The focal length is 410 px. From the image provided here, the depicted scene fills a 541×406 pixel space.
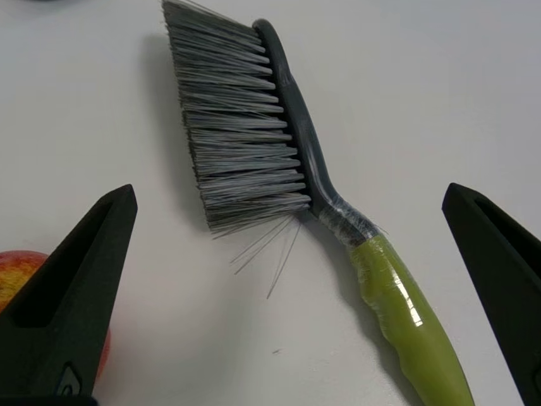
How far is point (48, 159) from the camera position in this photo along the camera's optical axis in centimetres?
26.0

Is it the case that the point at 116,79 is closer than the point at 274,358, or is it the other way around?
the point at 274,358

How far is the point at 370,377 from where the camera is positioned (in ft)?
0.724

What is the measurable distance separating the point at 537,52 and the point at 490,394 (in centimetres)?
26.5

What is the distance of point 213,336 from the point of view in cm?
22.3

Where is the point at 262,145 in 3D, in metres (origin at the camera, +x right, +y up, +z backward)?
(-0.005, 0.034, -0.240)

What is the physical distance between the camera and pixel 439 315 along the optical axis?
0.776 feet

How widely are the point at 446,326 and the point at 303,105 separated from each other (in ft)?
0.509

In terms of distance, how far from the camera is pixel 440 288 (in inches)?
9.58

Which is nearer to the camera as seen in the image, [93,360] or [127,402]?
[93,360]

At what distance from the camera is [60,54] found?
11.59 inches

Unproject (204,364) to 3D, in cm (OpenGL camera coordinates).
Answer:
(-3.6, -8.8, -21.7)

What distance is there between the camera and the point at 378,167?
0.274 m

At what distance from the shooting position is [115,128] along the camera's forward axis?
10.76 inches

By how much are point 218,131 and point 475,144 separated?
182 millimetres

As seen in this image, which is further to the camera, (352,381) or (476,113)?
(476,113)

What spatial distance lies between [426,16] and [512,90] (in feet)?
0.297
